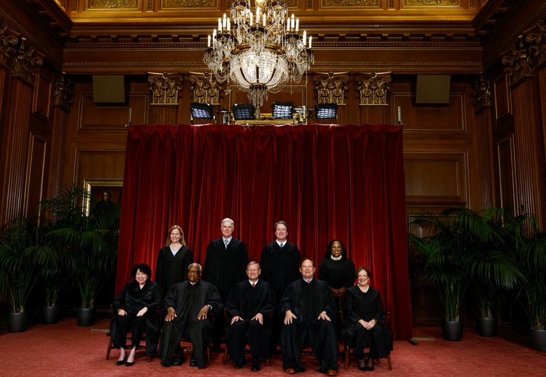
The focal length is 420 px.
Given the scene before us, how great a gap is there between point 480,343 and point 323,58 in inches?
213

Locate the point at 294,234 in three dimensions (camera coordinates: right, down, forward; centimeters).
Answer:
(29, 61, 563)

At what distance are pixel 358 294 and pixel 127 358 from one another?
2561 millimetres

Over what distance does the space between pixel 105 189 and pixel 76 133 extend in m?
1.27

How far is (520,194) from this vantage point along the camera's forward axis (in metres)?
6.62

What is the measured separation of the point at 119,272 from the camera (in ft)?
18.4

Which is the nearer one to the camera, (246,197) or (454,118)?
(246,197)

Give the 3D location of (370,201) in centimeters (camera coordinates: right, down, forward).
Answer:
(129, 17, 560)

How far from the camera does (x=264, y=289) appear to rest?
4.82m

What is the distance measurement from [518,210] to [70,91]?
8308 millimetres

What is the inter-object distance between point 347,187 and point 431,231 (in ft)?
9.03

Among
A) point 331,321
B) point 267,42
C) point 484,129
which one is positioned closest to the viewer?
point 331,321

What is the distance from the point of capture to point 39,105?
299 inches

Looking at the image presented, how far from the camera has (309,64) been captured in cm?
593

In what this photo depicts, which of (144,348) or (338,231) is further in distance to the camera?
(338,231)

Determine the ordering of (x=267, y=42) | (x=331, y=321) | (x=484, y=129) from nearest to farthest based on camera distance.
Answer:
(x=331, y=321) → (x=267, y=42) → (x=484, y=129)

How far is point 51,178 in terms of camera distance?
789 cm

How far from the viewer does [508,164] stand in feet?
23.2

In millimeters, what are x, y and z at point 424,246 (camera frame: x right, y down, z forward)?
(2099, 806, 5867)

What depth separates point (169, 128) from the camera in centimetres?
580

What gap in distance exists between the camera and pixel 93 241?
20.1 feet

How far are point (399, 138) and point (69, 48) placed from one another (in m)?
6.50
